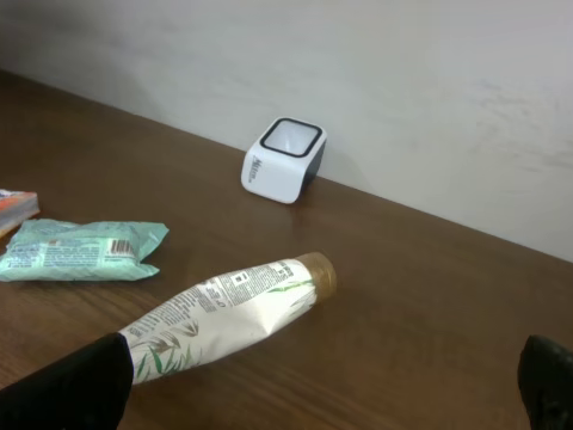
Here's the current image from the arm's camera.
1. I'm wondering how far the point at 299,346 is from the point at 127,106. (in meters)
approx. 0.656 meters
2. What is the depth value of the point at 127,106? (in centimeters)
approx. 79.5 centimeters
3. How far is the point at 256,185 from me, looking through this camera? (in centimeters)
approx. 56.0 centimeters
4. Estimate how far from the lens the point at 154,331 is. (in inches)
approx. 10.4 inches
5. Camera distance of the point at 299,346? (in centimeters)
approx. 32.8 centimeters
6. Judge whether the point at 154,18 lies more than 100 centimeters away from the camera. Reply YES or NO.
NO
